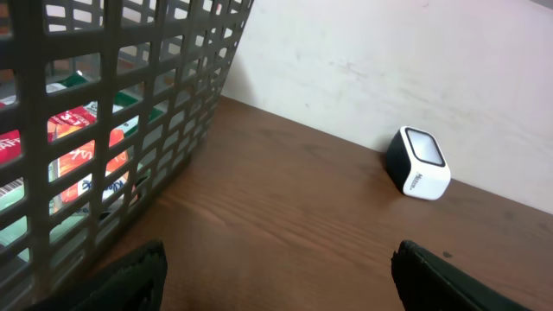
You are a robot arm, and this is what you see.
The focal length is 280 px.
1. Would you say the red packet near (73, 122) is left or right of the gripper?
left
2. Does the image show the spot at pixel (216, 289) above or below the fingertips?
below
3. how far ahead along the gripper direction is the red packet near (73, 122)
198 mm
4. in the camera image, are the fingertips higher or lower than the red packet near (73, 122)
lower
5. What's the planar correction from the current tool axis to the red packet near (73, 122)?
208 mm to the left / 21 mm down
